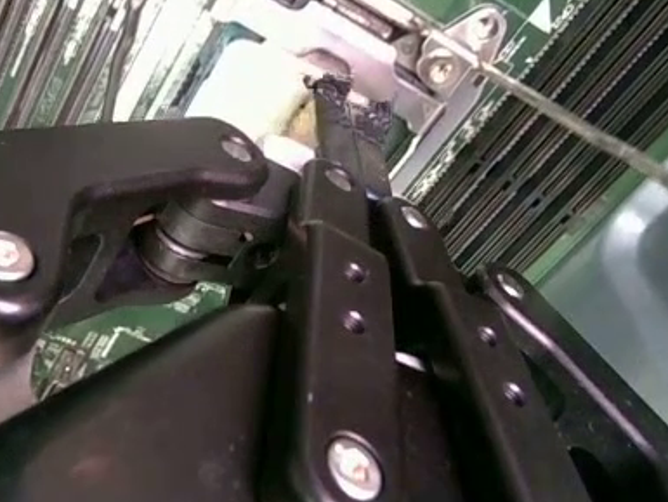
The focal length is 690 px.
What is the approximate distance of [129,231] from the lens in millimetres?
99

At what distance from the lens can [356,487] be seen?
64 mm

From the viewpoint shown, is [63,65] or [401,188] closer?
[63,65]

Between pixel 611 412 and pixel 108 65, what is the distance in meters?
0.124

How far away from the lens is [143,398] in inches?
2.66

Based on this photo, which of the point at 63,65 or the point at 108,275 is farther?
the point at 63,65

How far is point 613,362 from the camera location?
0.175 meters

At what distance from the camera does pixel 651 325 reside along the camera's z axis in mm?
171

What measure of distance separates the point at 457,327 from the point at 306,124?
72mm

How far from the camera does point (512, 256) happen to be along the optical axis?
0.643 feet

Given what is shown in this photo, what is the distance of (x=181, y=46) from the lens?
0.151m

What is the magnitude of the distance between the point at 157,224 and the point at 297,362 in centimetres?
4.2

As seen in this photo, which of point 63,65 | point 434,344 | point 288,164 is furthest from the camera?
point 63,65

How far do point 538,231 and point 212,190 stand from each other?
0.376ft

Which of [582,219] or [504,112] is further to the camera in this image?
[582,219]

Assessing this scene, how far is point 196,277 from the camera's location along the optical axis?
110mm

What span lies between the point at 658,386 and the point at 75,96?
0.149 m

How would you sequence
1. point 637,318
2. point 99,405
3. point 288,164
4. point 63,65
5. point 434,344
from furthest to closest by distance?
point 637,318 > point 63,65 > point 288,164 > point 434,344 > point 99,405

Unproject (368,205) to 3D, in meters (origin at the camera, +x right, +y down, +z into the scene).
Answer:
(0.006, -0.008, 0.126)

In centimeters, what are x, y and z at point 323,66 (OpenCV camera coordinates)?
(-0.2, -4.2, 15.3)

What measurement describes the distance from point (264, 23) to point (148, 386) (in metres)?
0.100

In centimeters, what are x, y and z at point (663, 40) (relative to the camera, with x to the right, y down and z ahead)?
(7.6, -4.8, 16.0)

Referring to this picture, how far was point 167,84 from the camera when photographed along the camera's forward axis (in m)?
0.156
